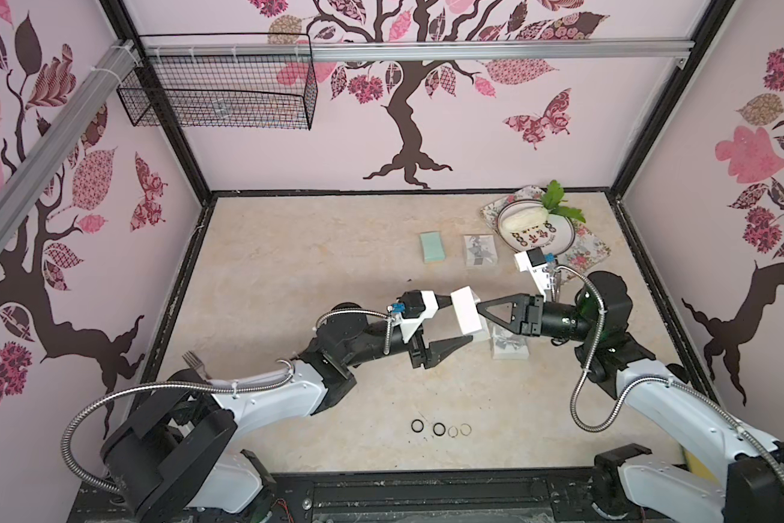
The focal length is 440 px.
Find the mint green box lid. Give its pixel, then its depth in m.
(432, 249), 1.074 m
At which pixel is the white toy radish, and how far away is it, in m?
(552, 201), 1.161 m
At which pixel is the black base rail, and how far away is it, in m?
(527, 500), 0.763 m
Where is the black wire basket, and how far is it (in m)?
(238, 81), 0.969 m
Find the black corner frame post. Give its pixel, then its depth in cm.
(688, 71), 96.5 cm
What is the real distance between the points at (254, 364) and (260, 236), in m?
0.354
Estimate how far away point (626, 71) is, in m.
1.026
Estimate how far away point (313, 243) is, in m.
1.121
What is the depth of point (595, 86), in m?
1.053
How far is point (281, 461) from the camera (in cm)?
79.7
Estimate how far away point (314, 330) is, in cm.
96.4
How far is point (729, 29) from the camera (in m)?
0.882
